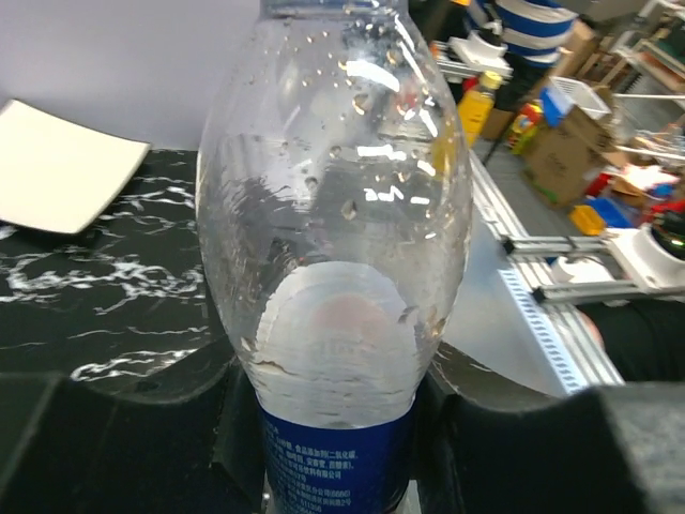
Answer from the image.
Input: How far is the point at (x=177, y=161) located from the point at (x=625, y=198)? In centimeters, please. Roughly is fine.
Output: Around 283 centimetres, point to point.
Input: Checking: how far is the point at (x=262, y=269) from my camera right now? In centimeters, please. Roughly is fine.
Output: Roughly 8 centimetres.
Input: Work out how far the point at (x=177, y=161) is from the camera's viewpoint. In centimeters, please. Roughly is fine.
Output: About 69 centimetres.
Input: What's the as-the-crow-flies distance from the point at (x=275, y=187) to the point at (x=187, y=390)? In centimeters, please. Roughly is fine.
Output: roughly 4 centimetres
Input: camera to the point at (x=4, y=252) distance pls
In centimeters, please. Roughly is fine.
Output: Roughly 51 centimetres.
Input: How far away from the viewer does the point at (x=625, y=198) sit? In centimeters, please. Roughly is fine.
Output: Its depth is about 261 centimetres.
Input: Let me know the depth of the point at (x=607, y=26). In centimeters, please. Roughly is fine.
Output: Its depth is about 316 centimetres.
Input: How long would a straight line from the point at (x=4, y=252) to the point at (x=607, y=26) be? In centimeters, please. Roughly is fine.
Output: That's roughly 402 centimetres.
